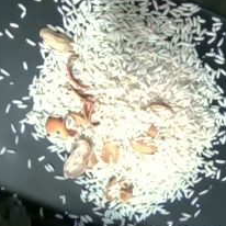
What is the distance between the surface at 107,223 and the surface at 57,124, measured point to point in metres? about 0.076 metres
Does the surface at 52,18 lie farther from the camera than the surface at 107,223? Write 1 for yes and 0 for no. 0
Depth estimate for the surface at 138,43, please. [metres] about 0.214 metres
